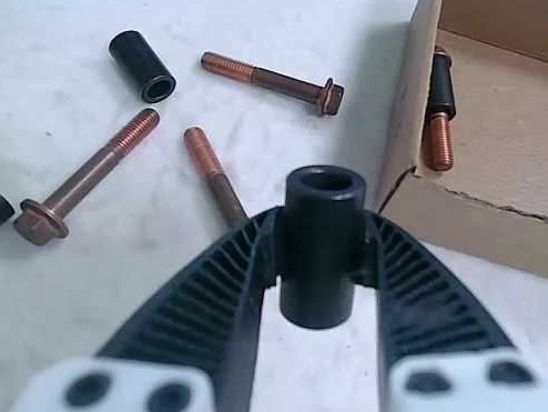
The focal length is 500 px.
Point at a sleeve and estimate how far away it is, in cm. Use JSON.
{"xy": [321, 269], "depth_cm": 12.2}
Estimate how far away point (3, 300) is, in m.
0.181
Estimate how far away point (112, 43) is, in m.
0.241
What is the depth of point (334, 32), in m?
0.299
